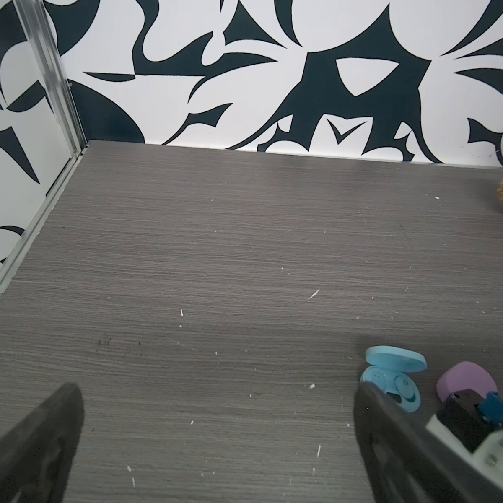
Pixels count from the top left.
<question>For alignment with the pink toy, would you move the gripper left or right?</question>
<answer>Right</answer>
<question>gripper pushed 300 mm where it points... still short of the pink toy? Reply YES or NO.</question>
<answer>NO</answer>
